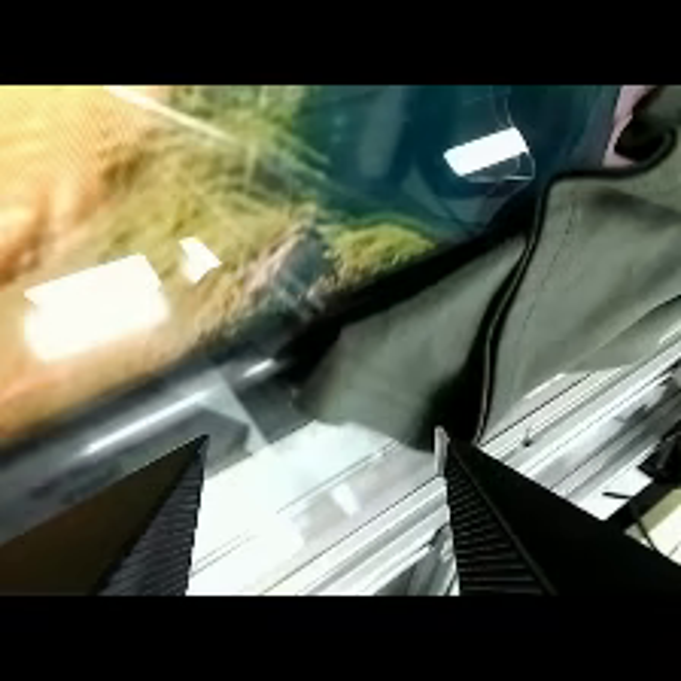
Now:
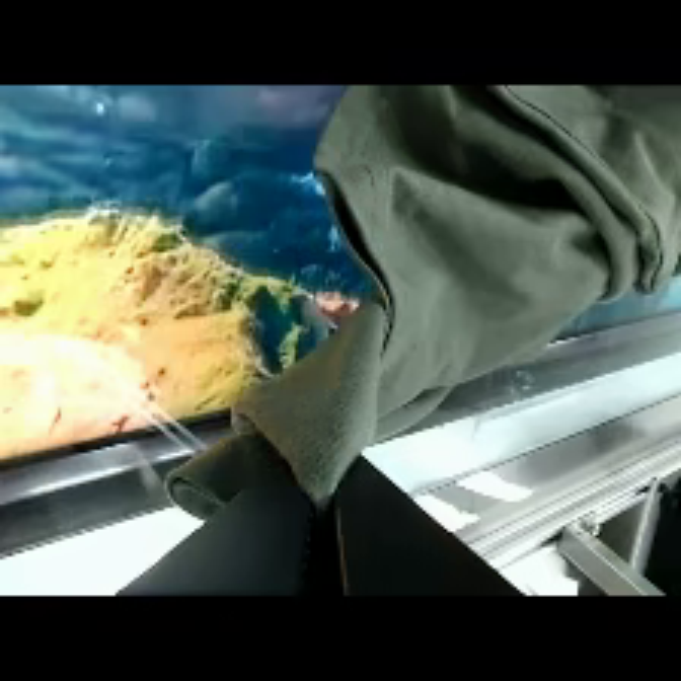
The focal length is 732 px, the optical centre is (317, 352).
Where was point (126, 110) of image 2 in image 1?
out of view
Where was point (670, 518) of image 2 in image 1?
out of view
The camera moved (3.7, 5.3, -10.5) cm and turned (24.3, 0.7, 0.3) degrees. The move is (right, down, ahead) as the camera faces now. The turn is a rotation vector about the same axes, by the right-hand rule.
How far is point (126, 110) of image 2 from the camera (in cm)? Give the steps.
Same point in image 1: out of view, so can't triangulate
Depth by eye ~ 22.8 cm
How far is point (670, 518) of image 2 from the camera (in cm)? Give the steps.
Same point in image 1: out of view, so can't triangulate
Depth by eye ~ 60.2 cm
